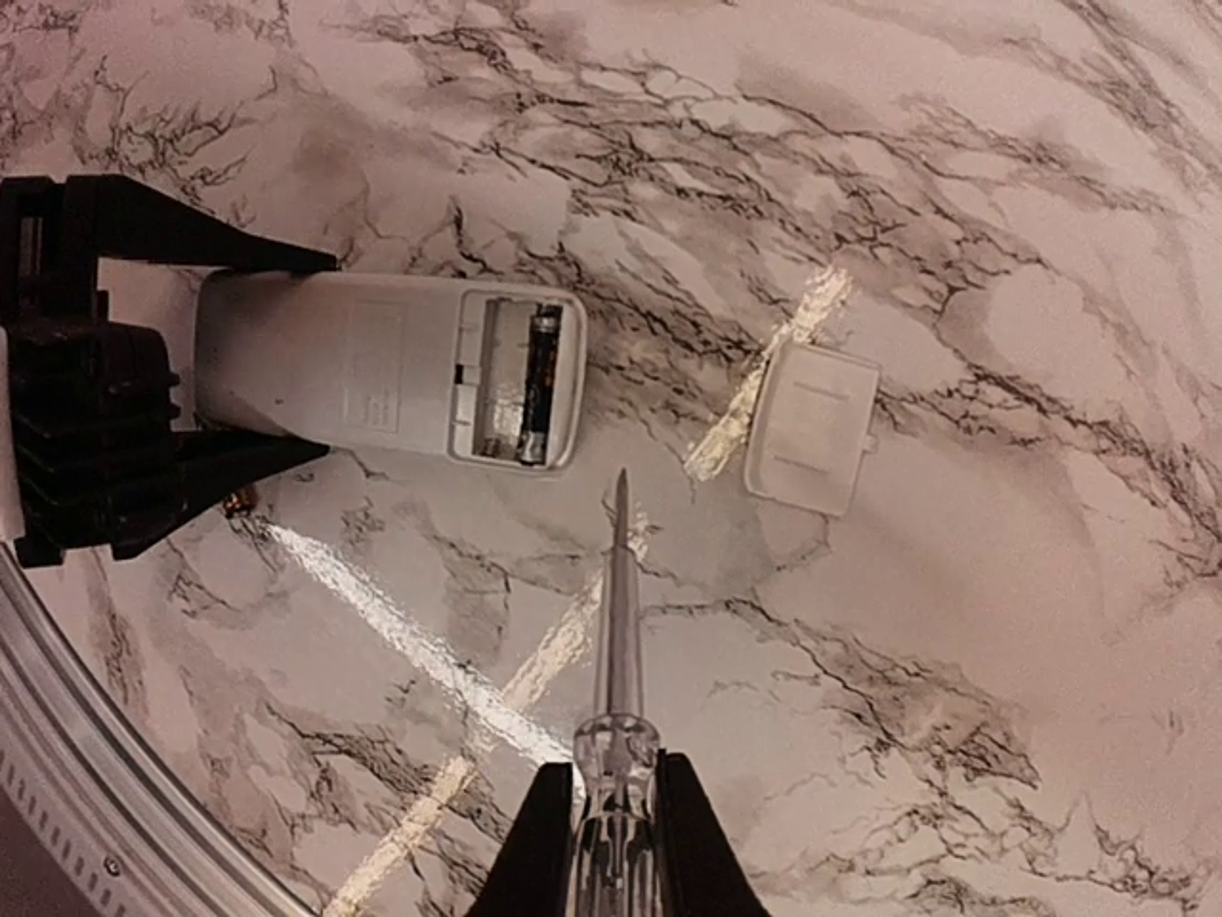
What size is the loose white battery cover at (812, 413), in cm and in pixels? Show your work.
Actual size: about 4.9 cm
Endpoints: (789, 506), (829, 350)
Size in pixels = sqrt((829 - 789)^2 + (506 - 350)^2) = 161 px
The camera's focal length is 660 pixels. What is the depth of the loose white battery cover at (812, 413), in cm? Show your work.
Distance from the camera = focal length * actual size / size in pixels = 660 * 4.9 / 161 = 20.1 cm
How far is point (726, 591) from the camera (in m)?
0.194
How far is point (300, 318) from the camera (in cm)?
18.3
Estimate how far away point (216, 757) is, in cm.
21.0
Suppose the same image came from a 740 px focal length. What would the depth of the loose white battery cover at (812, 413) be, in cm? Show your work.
Distance from the camera = focal length * actual size / size in pixels = 740 * 4.9 / 161 = 22.5 cm
